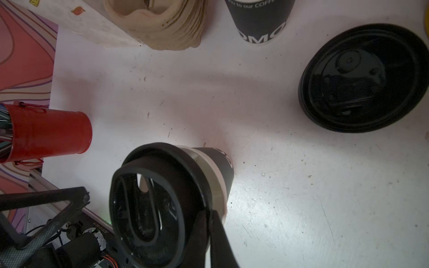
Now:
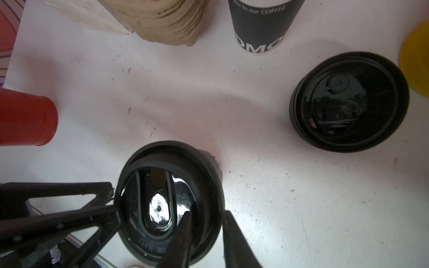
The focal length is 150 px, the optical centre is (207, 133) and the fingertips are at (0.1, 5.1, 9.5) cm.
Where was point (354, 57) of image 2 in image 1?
[364, 31]
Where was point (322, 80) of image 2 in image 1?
[331, 61]
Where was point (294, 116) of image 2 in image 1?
[303, 102]
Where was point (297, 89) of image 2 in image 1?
[304, 74]
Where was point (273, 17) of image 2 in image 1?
[269, 7]
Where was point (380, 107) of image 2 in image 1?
[399, 79]
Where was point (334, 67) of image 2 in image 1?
[341, 45]
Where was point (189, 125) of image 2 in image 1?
[202, 122]
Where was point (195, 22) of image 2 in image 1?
[196, 25]
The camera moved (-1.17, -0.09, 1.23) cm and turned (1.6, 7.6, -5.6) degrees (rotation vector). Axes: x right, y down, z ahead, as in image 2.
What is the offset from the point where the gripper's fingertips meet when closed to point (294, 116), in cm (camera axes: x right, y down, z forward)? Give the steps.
Same point in image 1: (303, 102)
Lens distortion: small
With the camera's turn undone = (303, 102) rotated by (-1.6, -7.6, 5.6) degrees = (279, 116)
Shift in x = 279 - 294 = -15 px
Pixels from centre = 279 - 207 = 72 px
Depth = (focal length · move right - pixels from centre · move ahead) / shift = (150 · (-1.17) - 72 · 1.23) / (-15) = (-175.5 - 88.56) / (-15) = -264.06 / (-15) = 17.6 cm
Right of the camera = (x - centre x) · depth / focal length = (294 - 207) · 17.6 / 150 = 10.2 cm
Down from the camera = (y - centre y) · depth / focal length = (116 - 133) · 17.6 / 150 = -2.0 cm
Offset = (right, down, depth) - fingertips = (10.2, -2.0, 17.6) - (0.1, 5.1, 9.5) = (10.1, -7.1, 8.1) cm
Between the fingers? no
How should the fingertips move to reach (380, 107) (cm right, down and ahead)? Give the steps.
Same point in image 1: (399, 79)
Lens distortion: small
With the camera's turn undone = (399, 79) rotated by (-1.6, -7.6, 5.6) degrees = (356, 106)
Shift in x = 356 - 380 = -24 px
Pixels from centre = 356 - 207 = 149 px
Depth = (focal length · move right - pixels from centre · move ahead) / shift = (150 · (-1.17) - 149 · 1.23) / (-24) = (-175.5 - 183.27) / (-24) = -358.77 / (-24) = 14.9 cm
Right of the camera ≈ 17.2 cm
Down from the camera ≈ -2.4 cm
Offset = (right, down, depth) - fingertips = (17.2, -2.4, 14.9) - (0.1, 5.1, 9.5) = (17.1, -7.5, 5.4) cm
Between the fingers? no
